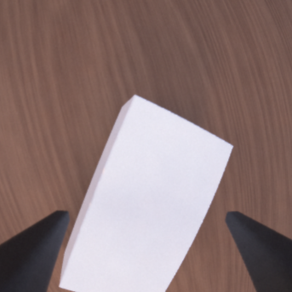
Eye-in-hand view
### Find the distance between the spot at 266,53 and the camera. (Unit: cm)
21.4

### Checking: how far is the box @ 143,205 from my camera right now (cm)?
12.5

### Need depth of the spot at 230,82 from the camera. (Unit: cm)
19.9

